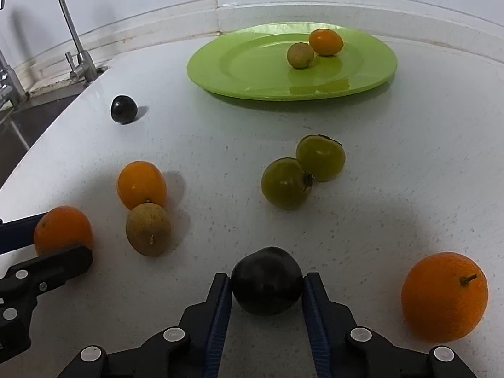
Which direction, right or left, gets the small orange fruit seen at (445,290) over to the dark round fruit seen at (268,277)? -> Left.
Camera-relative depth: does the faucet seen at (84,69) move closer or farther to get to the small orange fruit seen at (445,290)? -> Closer.
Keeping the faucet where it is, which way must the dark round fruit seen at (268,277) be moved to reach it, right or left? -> Left.
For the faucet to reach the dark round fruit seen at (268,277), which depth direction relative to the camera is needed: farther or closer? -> Closer.
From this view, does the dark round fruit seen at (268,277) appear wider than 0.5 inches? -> Yes.
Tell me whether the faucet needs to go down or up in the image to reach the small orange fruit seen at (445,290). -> Down.
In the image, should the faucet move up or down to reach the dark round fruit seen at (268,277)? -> Down.
